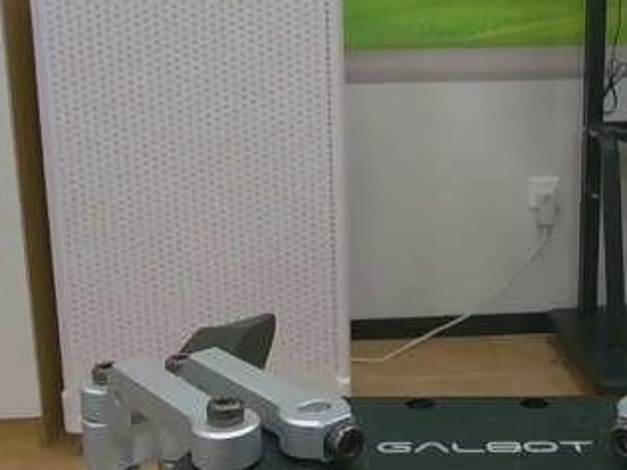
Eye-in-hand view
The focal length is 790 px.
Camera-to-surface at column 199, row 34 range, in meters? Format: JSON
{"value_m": 1.43}
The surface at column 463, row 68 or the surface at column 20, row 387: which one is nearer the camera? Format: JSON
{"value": "surface at column 20, row 387"}
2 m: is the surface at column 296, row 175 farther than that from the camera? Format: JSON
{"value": false}
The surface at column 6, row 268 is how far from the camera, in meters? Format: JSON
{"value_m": 1.60}
